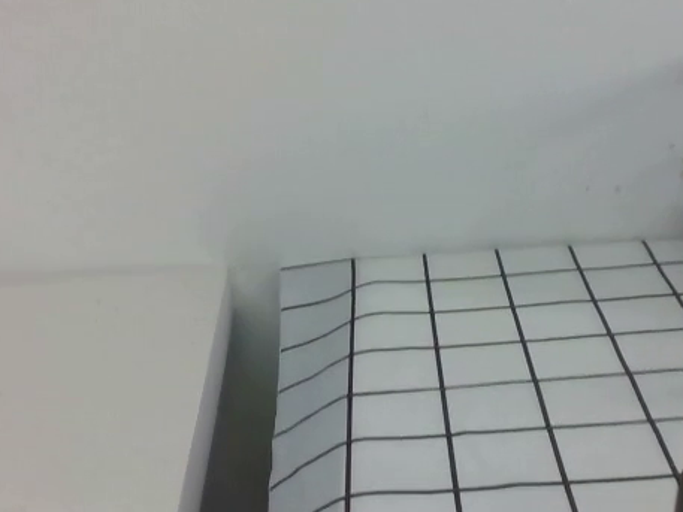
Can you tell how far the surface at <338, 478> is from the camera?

375 mm from the camera.

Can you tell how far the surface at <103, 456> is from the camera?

400 mm from the camera.

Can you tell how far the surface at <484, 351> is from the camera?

447 mm from the camera.

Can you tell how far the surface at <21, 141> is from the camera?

514 mm from the camera.

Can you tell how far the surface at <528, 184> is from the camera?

524 mm from the camera.

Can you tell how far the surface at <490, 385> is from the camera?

421 mm from the camera.

